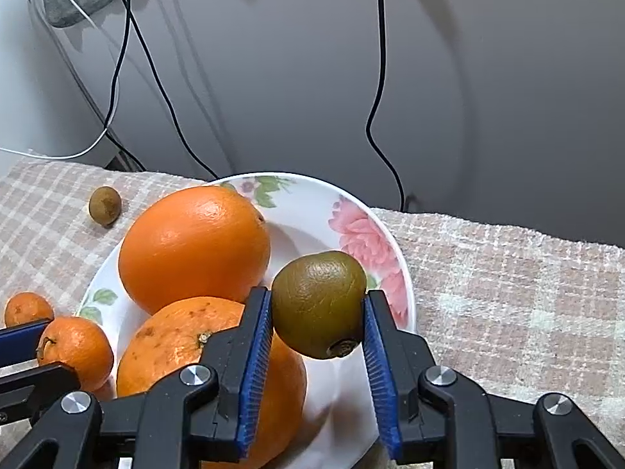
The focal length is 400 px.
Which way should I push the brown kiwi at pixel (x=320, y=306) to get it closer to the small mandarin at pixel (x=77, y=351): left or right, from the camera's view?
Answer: Left.
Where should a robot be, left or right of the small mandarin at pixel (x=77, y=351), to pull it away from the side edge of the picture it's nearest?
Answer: Right.
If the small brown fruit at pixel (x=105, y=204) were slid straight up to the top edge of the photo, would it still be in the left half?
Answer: Yes.
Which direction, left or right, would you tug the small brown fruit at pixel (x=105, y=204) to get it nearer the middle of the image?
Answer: Right.
